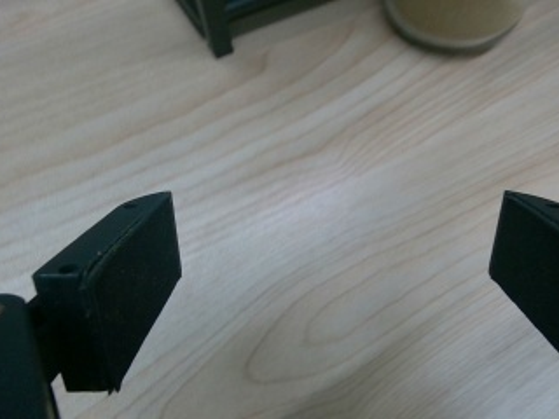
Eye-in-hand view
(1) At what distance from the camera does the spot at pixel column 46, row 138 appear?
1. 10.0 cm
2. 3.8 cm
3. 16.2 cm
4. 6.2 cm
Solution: 3.
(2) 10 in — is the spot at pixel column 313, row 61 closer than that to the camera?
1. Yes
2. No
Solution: 1.
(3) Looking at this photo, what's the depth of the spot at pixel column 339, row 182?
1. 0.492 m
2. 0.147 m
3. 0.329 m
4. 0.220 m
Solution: 2.
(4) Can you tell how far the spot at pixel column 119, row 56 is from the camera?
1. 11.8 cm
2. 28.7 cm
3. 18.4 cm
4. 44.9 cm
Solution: 3.
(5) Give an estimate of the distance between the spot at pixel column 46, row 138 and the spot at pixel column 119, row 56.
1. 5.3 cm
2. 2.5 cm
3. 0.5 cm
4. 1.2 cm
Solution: 1.
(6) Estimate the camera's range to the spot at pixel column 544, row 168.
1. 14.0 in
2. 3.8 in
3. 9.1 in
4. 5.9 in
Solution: 4.
